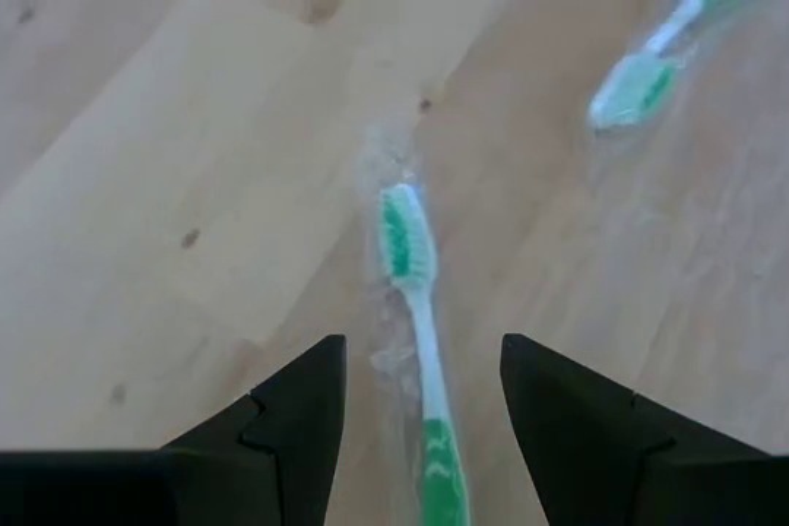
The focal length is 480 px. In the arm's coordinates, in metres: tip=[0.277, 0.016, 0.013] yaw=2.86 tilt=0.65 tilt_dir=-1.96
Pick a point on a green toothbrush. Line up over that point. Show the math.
Green toothbrush: pixel (430, 358)
Going straight down, the gripper lands at: (407, 360)
Offset right in the picture ≈ 0.006 m
Offset up in the picture ≈ 0.001 m
Picture right, in the arm's axes = (cos(yaw), sin(yaw)) = (cos(2.86), sin(2.86)) = (-0.961, 0.278)
Picture up, in the arm's axes = (-sin(yaw), cos(yaw)) = (-0.278, -0.961)
Move = offset right × picture right + offset up × picture up = 0.006 × (-0.961, 0.278) + 0.001 × (-0.278, -0.961) = (-0.006, 0.001) m
Goal = tip + move = (0.277, 0.016) + (-0.006, 0.001) = (0.271, 0.017) m
Length of the move = √((-0.006)² + 0.001²) = 0.006 m
Lined up before moving (within 0.02 m)? 0.006 < 0.02, so yes
